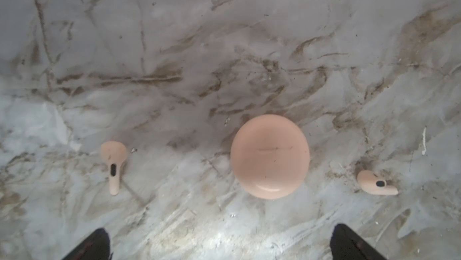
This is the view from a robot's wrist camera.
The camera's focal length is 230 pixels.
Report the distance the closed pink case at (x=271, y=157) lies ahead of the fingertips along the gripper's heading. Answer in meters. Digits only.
0.048
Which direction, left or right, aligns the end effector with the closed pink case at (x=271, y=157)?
right
